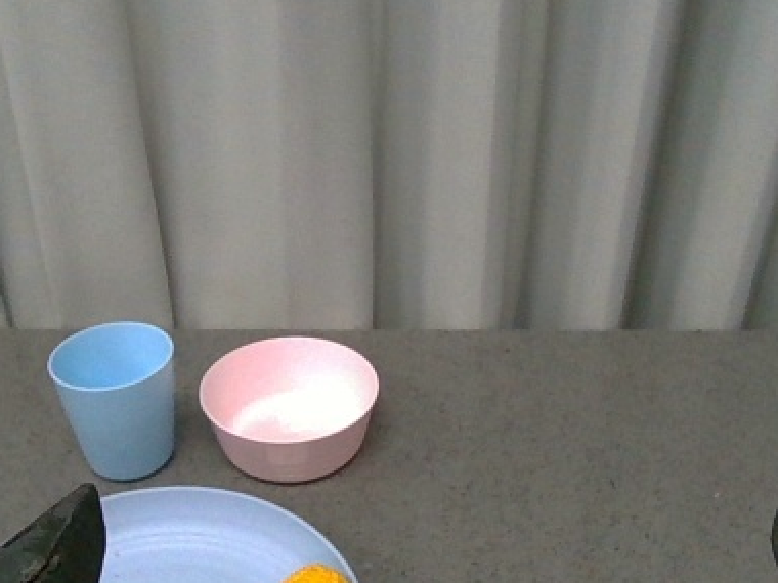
1. Give me the width of the bowl seen at 285,399, please.
(A) 5.3 cm
(B) 11.5 cm
B
2. The cup seen at 113,369 and the bowl seen at 285,399: distance?
(A) 23.7 cm
(B) 12.7 cm
B
3. Width of the cup seen at 113,369 please.
(A) 15.8 cm
(B) 4.6 cm
(C) 6.9 cm
(D) 10.5 cm
C
4. Ranking the bowl seen at 285,399 and the plate by distance from the camera, which comes out farther?
(A) the plate
(B) the bowl
B
5. What's the real length of the cup seen at 113,369, longest dimension?
(A) 15.2 cm
(B) 10.5 cm
B
